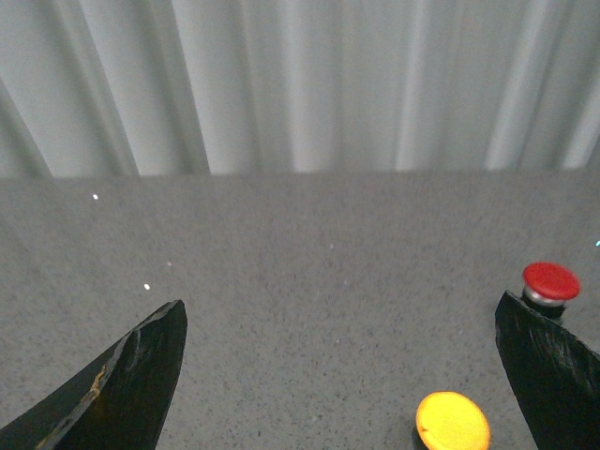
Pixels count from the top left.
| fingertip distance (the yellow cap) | 6.0 inches |
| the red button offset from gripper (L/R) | 7.1 inches to the right |
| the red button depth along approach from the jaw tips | 5.7 inches |
